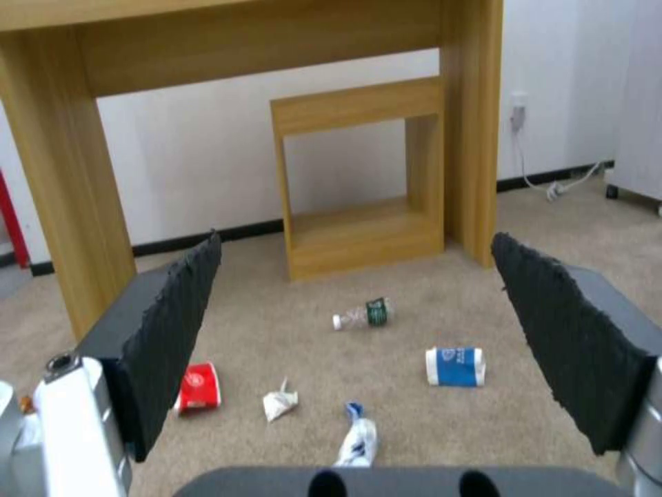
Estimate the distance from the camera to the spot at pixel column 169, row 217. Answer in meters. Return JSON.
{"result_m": 1.573}
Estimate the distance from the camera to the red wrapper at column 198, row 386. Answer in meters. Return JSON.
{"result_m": 0.752}
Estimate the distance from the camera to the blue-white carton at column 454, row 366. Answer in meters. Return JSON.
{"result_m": 0.703}
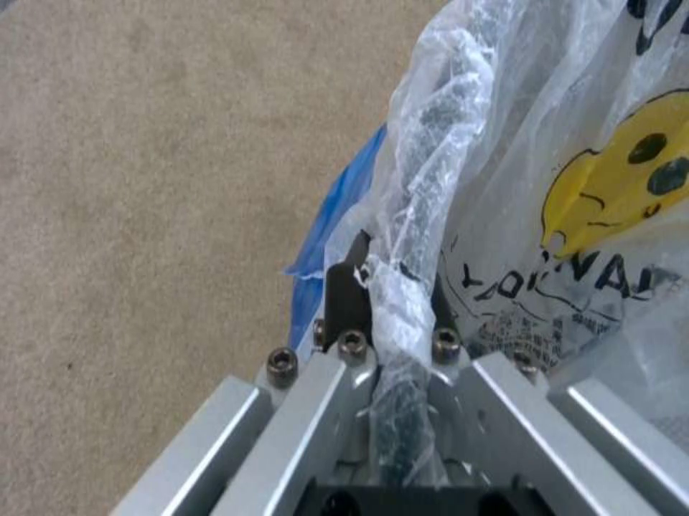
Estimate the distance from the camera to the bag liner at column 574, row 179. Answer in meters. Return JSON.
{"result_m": 0.186}
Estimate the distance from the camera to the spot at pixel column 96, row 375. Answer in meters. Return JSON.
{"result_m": 0.347}
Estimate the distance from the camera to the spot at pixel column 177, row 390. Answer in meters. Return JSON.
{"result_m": 0.355}
